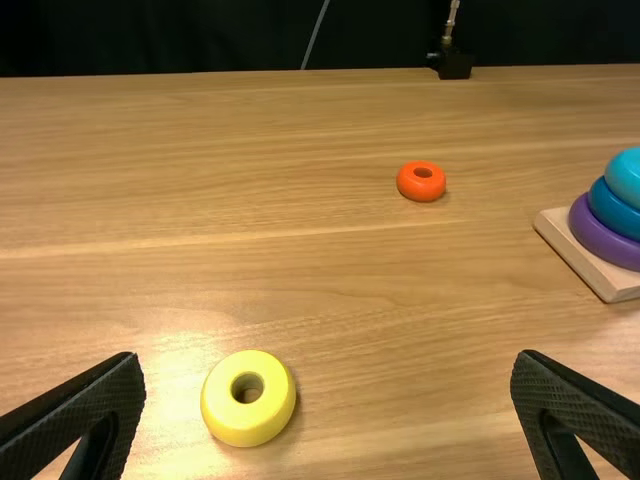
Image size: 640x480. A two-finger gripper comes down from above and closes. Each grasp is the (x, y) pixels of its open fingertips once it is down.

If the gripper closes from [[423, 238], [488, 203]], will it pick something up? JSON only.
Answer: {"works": false, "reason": "misses"}

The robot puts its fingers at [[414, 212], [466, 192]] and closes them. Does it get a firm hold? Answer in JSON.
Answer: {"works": false, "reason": "slips"}

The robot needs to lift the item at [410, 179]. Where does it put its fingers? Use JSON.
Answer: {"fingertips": [[384, 179], [456, 194]]}

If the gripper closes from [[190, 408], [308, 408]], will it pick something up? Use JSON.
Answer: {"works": true}

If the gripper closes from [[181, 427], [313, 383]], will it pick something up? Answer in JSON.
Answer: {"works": true}

